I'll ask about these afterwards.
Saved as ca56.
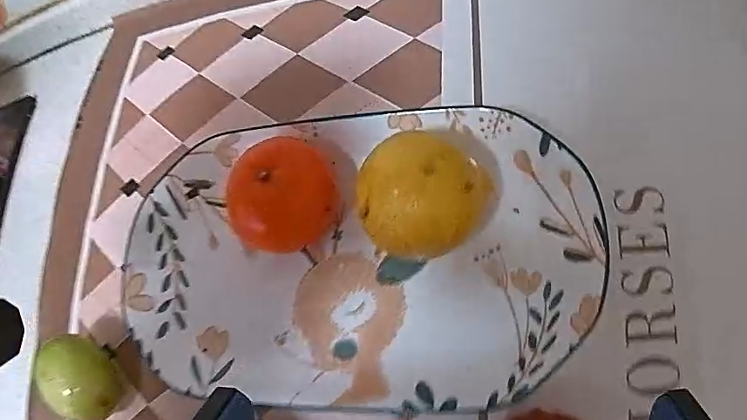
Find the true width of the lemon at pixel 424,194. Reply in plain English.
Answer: Looks like 2.3 inches.
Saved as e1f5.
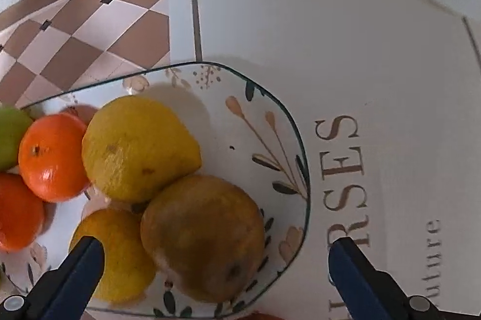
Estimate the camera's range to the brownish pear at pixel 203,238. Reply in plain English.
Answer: It's roughly 4.9 inches from the lens.
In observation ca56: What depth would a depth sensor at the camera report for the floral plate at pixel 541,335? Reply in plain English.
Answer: About 9.9 inches from the camera.
